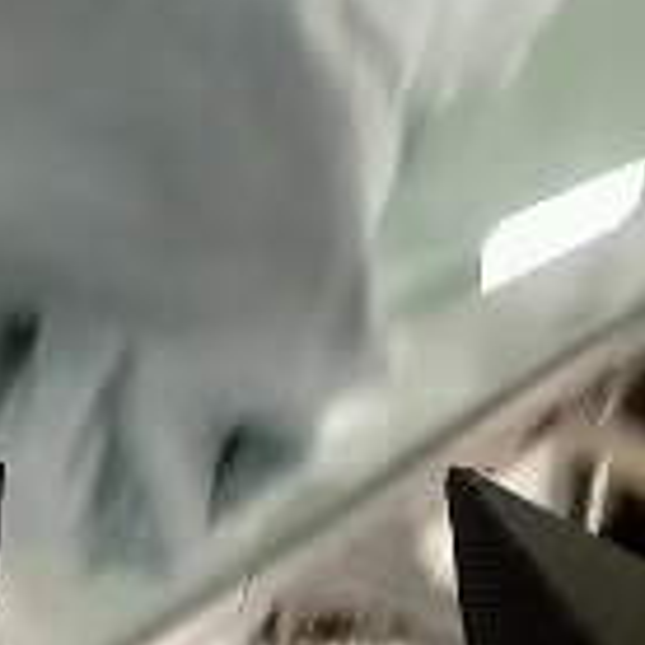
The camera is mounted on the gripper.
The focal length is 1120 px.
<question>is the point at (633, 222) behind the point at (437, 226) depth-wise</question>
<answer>yes</answer>
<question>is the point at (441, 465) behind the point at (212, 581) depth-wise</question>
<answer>yes</answer>
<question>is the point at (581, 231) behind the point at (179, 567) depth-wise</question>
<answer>yes</answer>
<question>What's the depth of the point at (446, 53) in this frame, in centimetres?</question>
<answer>Depth: 40.0 centimetres.</answer>
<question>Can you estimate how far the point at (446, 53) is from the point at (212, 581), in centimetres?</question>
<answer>19.9 centimetres or so.</answer>
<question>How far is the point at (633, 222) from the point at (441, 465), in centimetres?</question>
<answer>Estimated: 19.0 centimetres.</answer>
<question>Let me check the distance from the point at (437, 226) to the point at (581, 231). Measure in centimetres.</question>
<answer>Approximately 12.4 centimetres.</answer>
